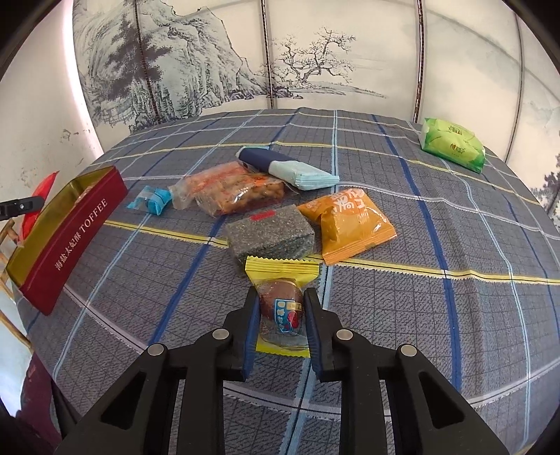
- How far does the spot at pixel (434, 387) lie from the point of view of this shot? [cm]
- It's about 4.3cm away.
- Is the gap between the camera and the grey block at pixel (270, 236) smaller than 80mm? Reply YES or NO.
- NO
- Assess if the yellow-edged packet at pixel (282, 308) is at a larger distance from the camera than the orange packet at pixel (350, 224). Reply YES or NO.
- NO
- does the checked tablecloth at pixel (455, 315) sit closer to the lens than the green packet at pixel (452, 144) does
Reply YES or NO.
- YES
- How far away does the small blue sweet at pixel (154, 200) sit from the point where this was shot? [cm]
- It's roughly 21.4cm from the lens.
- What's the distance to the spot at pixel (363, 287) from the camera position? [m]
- It's roughly 0.146m from the lens.
